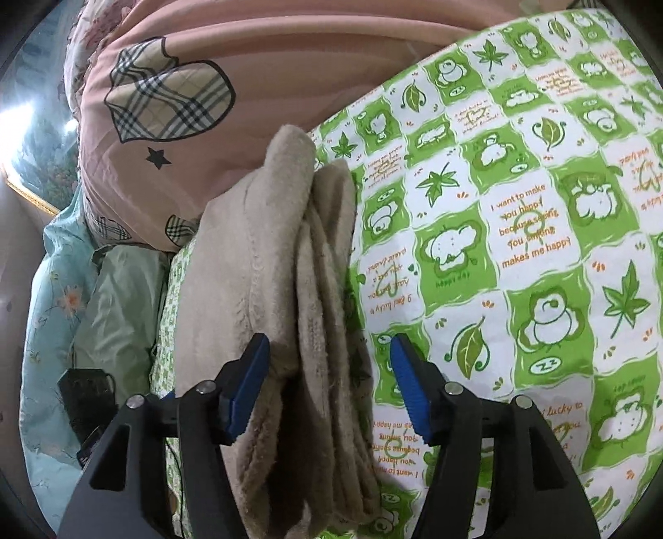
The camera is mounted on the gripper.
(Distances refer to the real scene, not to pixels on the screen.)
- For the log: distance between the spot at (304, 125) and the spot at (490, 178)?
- 21.1 centimeters.
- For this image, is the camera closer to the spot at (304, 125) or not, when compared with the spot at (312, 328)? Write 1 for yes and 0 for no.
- 0
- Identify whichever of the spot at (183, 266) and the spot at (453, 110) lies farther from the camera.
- The spot at (183, 266).
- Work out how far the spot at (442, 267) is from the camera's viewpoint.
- 11.6 centimeters.
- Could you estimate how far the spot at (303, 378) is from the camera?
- 12.3 centimeters.
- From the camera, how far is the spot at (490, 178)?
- 10.5 centimeters.
